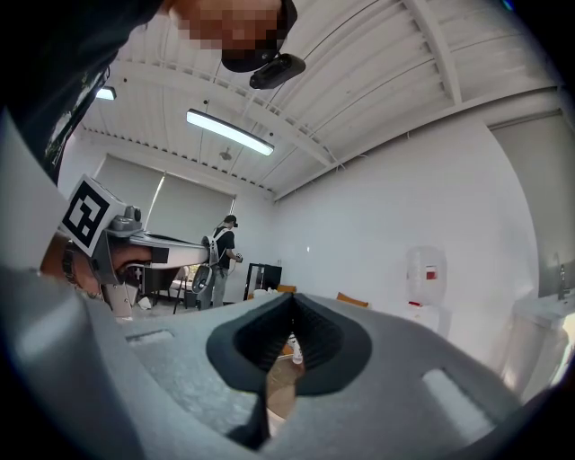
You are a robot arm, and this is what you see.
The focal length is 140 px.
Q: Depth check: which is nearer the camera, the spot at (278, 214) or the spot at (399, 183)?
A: The spot at (399, 183)
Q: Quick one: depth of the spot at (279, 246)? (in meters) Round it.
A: 3.1 m
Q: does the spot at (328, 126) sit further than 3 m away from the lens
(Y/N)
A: N
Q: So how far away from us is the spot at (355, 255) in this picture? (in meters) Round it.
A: 1.6 m
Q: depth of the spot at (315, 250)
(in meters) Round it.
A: 2.2 m
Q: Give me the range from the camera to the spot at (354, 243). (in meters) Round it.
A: 1.7 m
